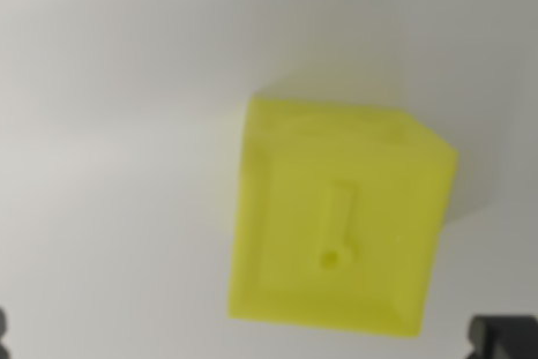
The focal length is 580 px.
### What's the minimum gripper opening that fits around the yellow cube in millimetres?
50 millimetres

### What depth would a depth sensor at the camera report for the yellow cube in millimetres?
146 millimetres

